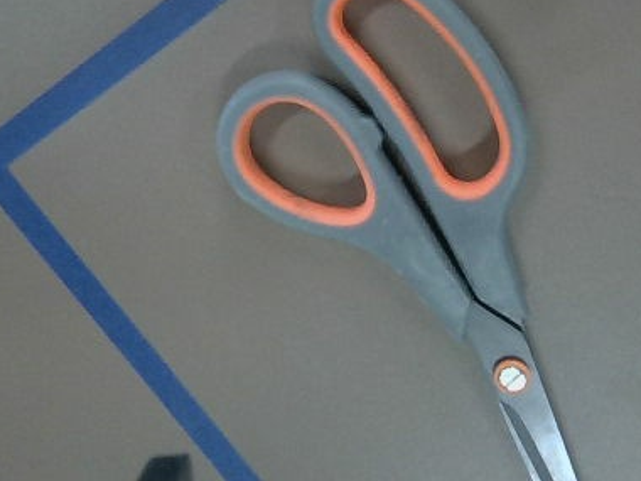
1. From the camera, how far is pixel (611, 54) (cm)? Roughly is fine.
20 centimeters
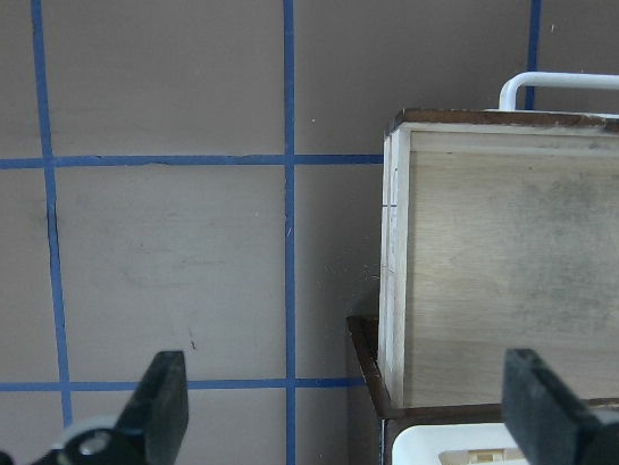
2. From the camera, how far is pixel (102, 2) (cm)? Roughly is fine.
50 centimeters
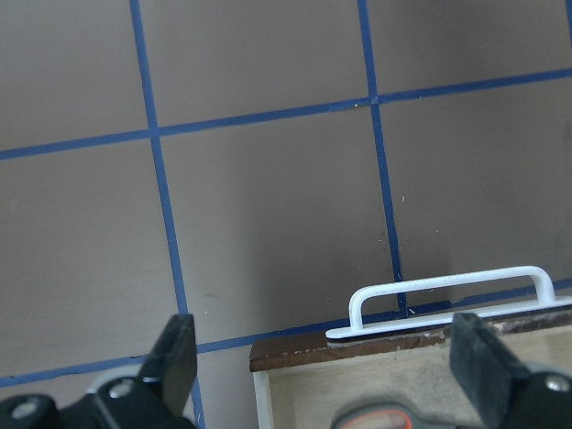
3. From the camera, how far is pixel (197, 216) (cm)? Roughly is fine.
47 centimeters
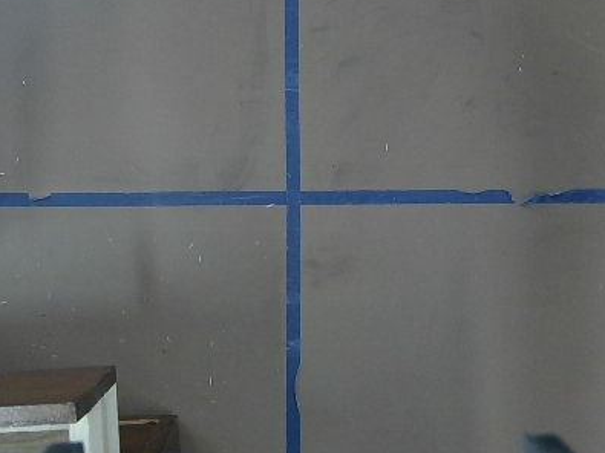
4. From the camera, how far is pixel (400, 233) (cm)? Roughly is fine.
51 centimeters
